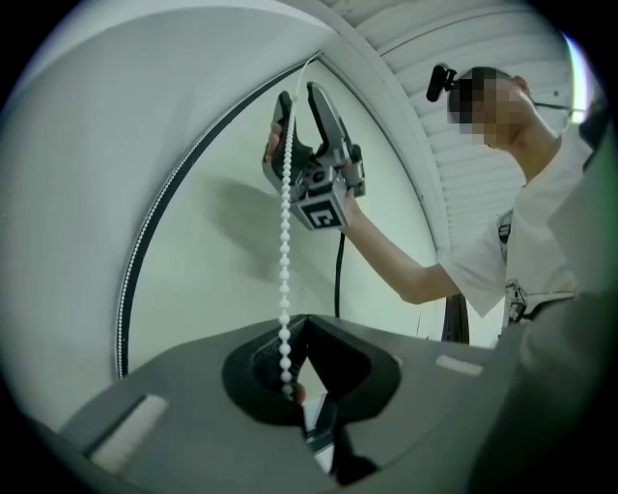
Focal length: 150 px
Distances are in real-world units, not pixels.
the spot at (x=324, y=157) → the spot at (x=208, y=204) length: 18 centimeters.
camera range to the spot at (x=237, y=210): 22 centimeters.
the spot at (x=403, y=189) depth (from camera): 91 centimeters.
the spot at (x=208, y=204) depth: 19 centimeters.
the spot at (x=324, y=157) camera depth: 19 centimeters.
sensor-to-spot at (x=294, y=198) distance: 19 centimeters.
